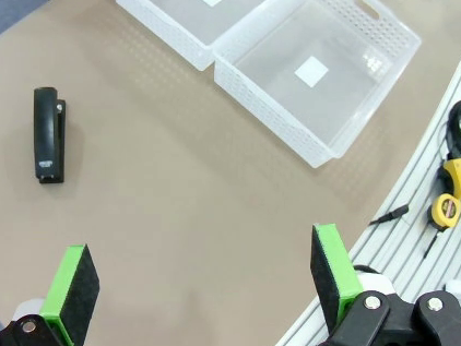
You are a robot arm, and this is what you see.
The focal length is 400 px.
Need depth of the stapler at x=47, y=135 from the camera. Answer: 47.0 centimeters, roughly.
